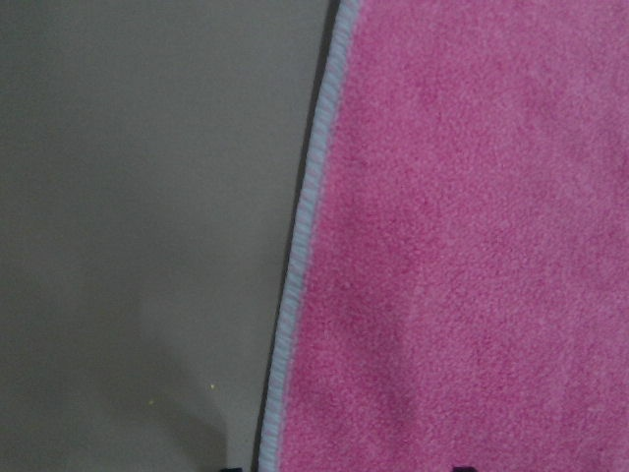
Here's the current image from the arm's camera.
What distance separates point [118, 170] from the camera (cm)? 13.7 cm
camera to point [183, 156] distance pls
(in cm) 14.1 cm
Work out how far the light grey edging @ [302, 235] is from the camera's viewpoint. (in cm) 15.1 cm
